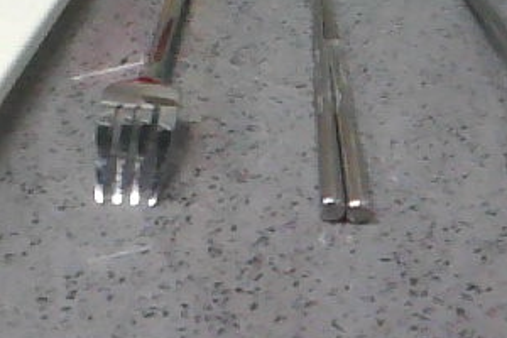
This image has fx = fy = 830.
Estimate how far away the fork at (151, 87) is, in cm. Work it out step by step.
True size ≈ 1.9 cm
Opposite edges: (114, 82), (176, 91)
Size in the image = √((176 - 114)² + (91 - 82)²) = 63 px
Depth = focal length · true size / size in the image = 830 · 1.9 / 63 = 25.0 cm
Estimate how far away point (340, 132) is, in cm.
26.5
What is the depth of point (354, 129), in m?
0.268
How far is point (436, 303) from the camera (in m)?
0.207
